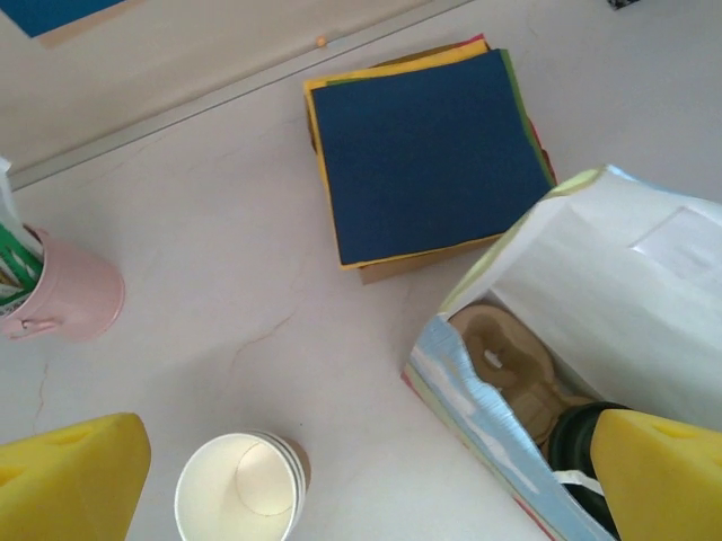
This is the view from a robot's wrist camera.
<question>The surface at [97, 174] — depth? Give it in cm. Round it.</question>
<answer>~53 centimeters</answer>
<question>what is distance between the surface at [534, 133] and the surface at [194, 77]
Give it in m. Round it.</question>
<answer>~0.40 meters</answer>
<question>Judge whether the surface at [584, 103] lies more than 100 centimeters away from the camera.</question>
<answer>nope</answer>
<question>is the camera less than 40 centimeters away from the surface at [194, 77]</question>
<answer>nope</answer>
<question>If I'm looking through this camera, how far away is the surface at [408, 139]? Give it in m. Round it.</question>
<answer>~0.44 meters</answer>
